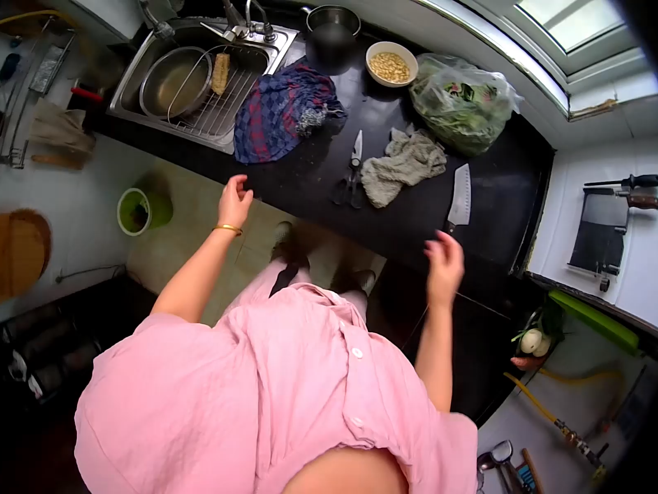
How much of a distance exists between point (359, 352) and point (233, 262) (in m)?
1.21

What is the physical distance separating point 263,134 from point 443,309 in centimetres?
55.7

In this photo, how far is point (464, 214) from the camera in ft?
2.02

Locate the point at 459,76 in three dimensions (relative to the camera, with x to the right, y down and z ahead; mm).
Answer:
(278, -340, 377)

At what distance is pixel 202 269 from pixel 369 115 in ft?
5.37

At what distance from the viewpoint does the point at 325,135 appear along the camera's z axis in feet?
1.90

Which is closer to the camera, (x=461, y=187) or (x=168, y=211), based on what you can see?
(x=461, y=187)

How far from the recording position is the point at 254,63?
63.7cm

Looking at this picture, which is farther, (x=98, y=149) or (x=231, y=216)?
(x=98, y=149)

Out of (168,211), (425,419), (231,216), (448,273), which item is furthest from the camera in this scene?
(168,211)

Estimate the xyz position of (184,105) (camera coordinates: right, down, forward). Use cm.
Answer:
(-43.7, -43.7, 59.4)

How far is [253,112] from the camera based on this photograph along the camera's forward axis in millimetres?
554

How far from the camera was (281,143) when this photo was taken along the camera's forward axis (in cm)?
57.3

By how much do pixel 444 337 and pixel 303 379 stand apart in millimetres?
311

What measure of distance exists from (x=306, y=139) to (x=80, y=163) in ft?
3.12

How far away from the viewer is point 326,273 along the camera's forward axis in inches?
52.41

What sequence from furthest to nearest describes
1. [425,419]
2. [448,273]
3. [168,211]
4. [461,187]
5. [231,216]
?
[168,211] > [461,187] > [231,216] > [448,273] > [425,419]

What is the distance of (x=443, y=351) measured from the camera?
1.289ft

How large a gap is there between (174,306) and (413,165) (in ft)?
1.88

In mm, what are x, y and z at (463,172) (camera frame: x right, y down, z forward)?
(375, -198, 604)

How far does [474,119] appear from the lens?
470 mm

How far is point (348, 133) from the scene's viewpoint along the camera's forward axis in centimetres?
57.9
